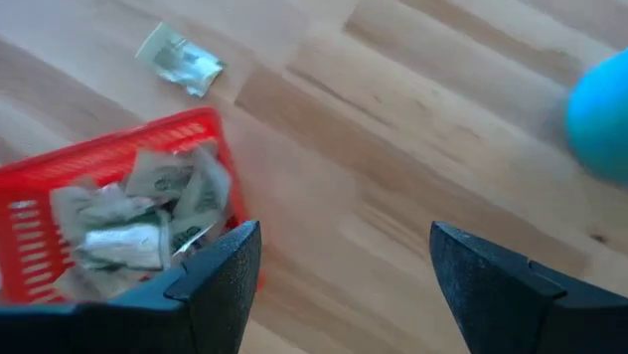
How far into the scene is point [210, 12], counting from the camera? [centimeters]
The z-distance from the camera to point [210, 12] is 25.9 cm.
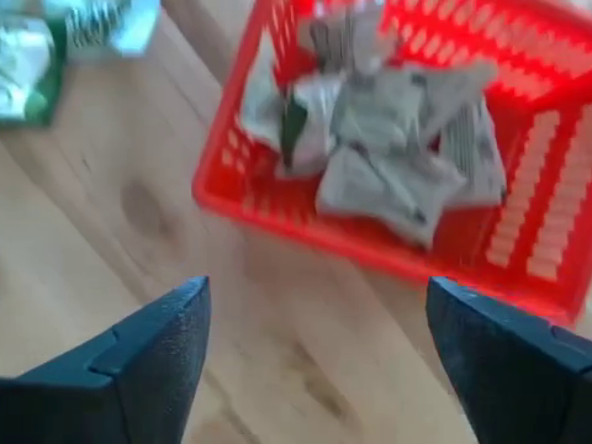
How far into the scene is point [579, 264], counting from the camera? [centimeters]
The z-distance from the camera to point [579, 264] is 15.7 cm.
